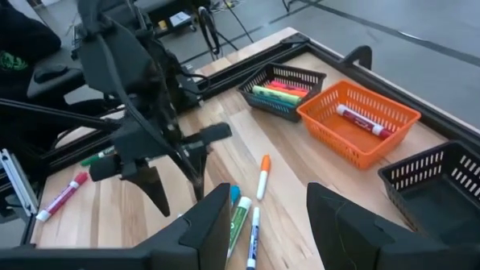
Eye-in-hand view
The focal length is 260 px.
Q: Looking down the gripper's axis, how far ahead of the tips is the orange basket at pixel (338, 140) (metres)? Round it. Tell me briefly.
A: 0.28 m ahead.
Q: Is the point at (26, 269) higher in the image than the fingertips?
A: No.
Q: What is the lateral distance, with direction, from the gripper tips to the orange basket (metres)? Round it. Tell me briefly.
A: For the orange basket: 0.13 m right.
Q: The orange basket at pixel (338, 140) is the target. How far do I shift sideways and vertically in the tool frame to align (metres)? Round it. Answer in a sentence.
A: Move the gripper 0.13 m right and 0.07 m down.
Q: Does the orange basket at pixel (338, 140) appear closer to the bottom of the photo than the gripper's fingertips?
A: No.
